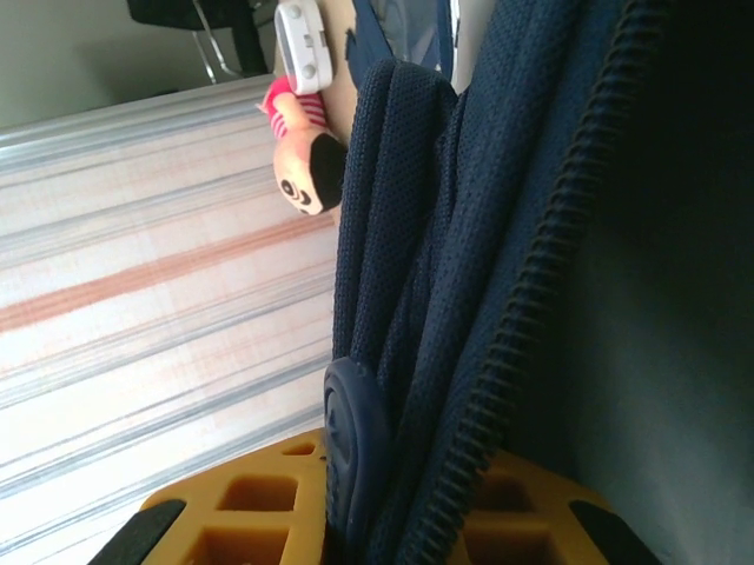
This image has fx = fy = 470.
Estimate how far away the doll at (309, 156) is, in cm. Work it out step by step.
Physical size ≈ 14.1 cm
Edge pixels: (296, 95), (321, 211)
Size in pixels = √((321 - 296)² + (211 - 95)²) = 119 px
Depth = focal length · physical size / size in pixels = 470 · 14.1 / 119 = 55.7 cm
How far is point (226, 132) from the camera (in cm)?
78.9
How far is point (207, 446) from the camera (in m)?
0.695
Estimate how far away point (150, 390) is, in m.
0.690
